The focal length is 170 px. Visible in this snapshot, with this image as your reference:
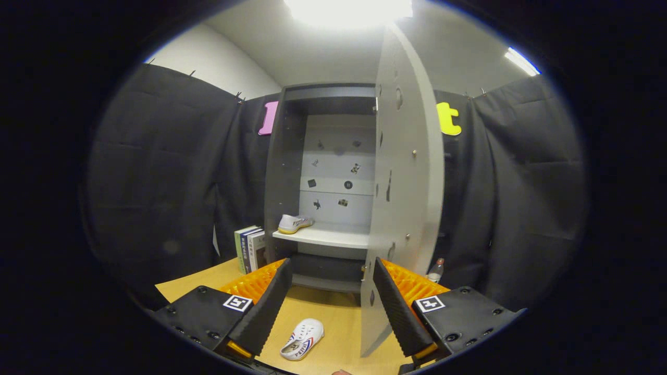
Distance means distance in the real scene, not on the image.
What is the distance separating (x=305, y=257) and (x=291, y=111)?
29.15 inches

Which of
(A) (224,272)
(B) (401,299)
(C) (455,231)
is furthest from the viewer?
(C) (455,231)

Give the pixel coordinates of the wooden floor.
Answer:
(338, 317)

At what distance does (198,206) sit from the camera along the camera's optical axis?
2.780 feet

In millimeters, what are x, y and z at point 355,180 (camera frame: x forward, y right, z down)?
(778, 78, -70)

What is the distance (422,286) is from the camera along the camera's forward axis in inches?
3.50

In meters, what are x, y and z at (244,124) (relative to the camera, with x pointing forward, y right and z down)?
(1.045, -0.710, -0.600)

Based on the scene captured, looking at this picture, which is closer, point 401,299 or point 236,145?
point 401,299

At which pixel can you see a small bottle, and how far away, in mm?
(436, 270), 569 mm

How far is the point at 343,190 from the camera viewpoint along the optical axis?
2.565ft

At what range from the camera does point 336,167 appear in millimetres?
791

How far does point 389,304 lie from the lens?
8.9 centimetres

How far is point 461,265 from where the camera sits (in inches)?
28.33

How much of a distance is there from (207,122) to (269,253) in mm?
1160

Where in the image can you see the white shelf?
(325, 237)

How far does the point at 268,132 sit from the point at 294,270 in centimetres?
96.4

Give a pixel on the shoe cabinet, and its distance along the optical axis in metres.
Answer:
[292,156], 0.684 metres

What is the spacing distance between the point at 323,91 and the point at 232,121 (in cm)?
99.8

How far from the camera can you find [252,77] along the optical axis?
1341mm

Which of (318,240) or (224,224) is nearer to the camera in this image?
(318,240)

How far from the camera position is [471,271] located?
669 mm
